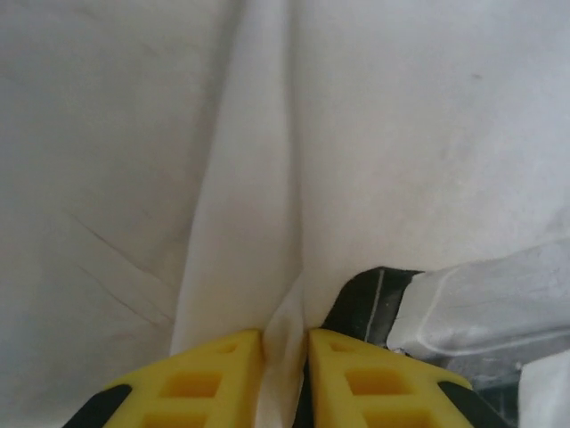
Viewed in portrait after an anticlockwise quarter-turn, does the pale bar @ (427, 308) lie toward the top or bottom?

top

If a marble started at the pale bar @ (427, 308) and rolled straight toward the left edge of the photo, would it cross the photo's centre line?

yes

